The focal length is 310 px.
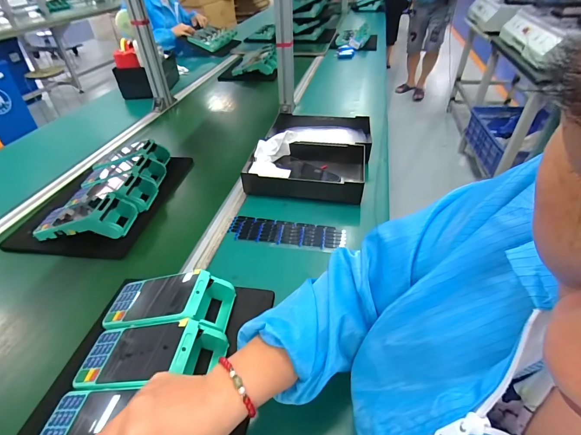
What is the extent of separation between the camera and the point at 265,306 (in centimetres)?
45.9

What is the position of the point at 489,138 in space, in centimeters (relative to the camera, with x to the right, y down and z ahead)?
(111.4, -44.1, 173.9)

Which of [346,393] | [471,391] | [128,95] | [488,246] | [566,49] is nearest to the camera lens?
[471,391]

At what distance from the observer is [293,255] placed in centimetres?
53.8

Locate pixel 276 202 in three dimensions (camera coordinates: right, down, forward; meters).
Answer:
(-0.030, -0.031, 0.646)

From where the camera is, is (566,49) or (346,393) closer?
(346,393)

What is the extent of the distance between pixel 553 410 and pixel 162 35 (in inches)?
78.23

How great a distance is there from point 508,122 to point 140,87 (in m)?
2.190

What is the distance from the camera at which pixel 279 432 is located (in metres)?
0.343

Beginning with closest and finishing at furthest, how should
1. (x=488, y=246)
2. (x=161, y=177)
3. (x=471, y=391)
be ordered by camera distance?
(x=471, y=391) → (x=488, y=246) → (x=161, y=177)

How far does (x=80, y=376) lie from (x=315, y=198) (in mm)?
474

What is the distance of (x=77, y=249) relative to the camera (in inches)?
22.53

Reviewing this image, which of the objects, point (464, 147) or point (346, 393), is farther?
point (464, 147)

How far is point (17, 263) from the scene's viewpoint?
581 mm

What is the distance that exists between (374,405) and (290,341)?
0.087 metres

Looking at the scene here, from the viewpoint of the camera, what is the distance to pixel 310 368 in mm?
293

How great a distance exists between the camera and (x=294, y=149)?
2.466 feet

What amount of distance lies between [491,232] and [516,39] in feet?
6.498

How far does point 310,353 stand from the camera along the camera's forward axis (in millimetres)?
295

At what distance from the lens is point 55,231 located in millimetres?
573

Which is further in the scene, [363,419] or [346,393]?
[346,393]

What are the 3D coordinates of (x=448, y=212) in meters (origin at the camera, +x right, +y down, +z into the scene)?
(0.138, -0.005, 0.272)

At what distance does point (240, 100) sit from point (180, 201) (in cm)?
77.4
